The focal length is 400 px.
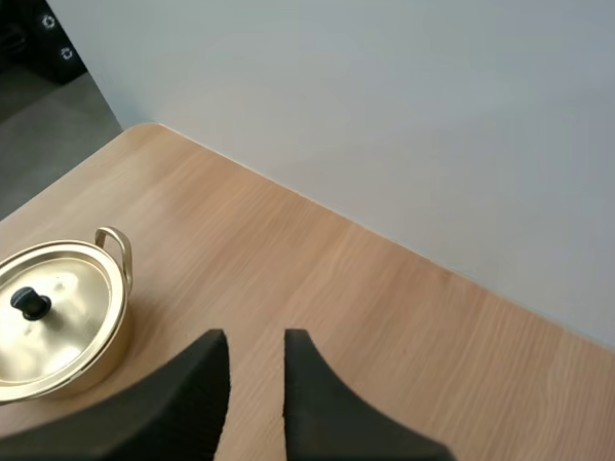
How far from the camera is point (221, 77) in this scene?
19.00 inches

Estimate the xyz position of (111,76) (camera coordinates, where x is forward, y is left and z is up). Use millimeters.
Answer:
(656, 327, 257)

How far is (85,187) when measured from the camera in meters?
0.595

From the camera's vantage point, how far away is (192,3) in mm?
420

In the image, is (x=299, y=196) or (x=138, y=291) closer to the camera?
(x=138, y=291)

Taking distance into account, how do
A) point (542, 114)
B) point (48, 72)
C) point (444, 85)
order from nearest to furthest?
1. point (542, 114)
2. point (444, 85)
3. point (48, 72)

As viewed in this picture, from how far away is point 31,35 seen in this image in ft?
6.577

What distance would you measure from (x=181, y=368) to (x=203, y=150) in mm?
582

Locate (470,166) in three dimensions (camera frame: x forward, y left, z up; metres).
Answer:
(0.359, -0.146, 0.057)

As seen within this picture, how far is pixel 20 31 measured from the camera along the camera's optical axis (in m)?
2.074

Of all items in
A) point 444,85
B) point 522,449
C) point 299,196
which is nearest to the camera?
point 444,85

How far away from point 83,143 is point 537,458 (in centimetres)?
206.0

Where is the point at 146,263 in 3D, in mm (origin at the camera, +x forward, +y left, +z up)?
(507, 208, -42)

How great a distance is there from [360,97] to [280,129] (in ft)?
0.456

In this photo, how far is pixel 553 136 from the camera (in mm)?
294

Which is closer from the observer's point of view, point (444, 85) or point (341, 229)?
point (444, 85)

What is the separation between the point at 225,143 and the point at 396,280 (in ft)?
1.044

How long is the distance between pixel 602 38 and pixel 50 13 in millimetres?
2441

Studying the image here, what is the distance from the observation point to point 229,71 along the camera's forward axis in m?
0.465

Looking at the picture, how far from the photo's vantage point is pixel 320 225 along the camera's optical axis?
53.0 cm

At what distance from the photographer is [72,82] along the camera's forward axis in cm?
216.5

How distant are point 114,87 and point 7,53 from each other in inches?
88.78
